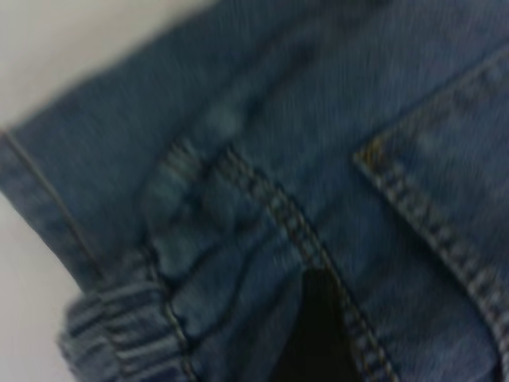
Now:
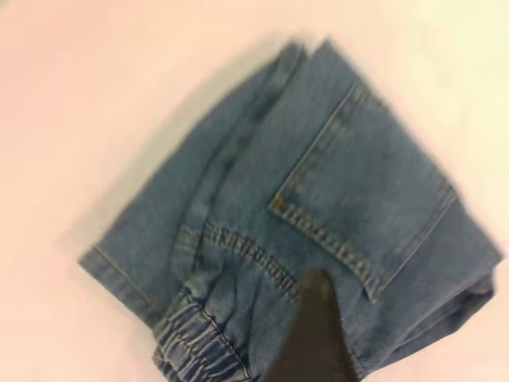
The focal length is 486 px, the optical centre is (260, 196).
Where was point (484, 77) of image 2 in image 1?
out of view
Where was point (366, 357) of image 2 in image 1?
out of view
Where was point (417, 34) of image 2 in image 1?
out of view
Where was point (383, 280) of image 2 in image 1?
out of view
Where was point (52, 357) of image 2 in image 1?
out of view
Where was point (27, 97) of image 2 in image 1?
out of view
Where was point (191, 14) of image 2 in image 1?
out of view
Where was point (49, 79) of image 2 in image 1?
out of view
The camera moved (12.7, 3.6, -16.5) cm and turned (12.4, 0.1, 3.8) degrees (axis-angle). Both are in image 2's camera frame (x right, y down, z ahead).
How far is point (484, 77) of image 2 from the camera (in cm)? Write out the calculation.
In image 1: out of view, so can't triangulate
Estimated depth ≈ 42.6 cm
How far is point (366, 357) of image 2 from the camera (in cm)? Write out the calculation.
In image 1: out of view, so can't triangulate
Estimated depth ≈ 39.1 cm
